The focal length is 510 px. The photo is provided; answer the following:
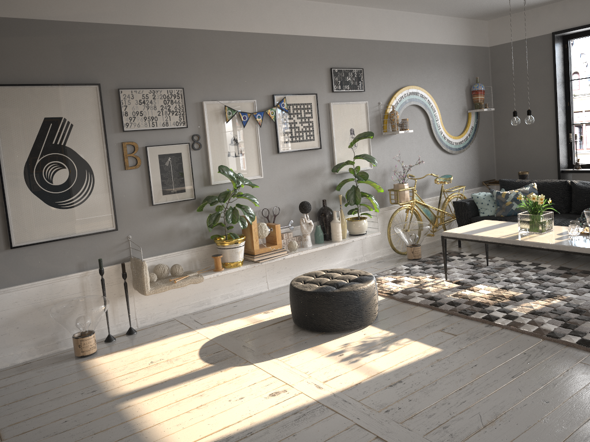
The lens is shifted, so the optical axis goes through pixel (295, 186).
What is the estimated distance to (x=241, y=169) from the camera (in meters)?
5.04

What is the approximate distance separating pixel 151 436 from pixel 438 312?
246 cm

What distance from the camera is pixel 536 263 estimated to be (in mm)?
5305

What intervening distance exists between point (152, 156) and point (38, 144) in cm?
91

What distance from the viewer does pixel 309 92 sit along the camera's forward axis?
5547mm

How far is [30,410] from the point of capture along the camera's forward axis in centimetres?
315

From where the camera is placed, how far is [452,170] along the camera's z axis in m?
7.05

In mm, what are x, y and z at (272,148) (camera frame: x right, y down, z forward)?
(-236, -388, 5278)

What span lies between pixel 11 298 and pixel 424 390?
3083 mm

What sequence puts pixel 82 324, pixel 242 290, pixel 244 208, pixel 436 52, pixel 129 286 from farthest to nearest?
pixel 436 52
pixel 242 290
pixel 244 208
pixel 129 286
pixel 82 324

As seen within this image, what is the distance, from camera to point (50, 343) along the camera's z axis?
405 centimetres

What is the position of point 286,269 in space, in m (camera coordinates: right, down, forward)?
(-0.09, 0.88, 5.41)

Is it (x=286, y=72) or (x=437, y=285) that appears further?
(x=286, y=72)

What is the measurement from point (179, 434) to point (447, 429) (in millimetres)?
1405

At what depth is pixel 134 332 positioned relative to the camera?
4323 mm

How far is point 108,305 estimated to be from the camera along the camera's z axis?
13.0ft

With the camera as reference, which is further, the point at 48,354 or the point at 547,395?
the point at 48,354

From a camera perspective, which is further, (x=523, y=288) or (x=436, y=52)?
(x=436, y=52)

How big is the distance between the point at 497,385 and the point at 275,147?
3133 millimetres

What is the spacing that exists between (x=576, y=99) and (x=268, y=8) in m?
37.2

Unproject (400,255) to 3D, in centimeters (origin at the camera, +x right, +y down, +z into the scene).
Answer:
(129, 85, 621)

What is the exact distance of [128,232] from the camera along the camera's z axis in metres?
4.41

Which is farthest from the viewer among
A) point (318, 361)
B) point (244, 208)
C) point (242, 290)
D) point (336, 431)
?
point (242, 290)
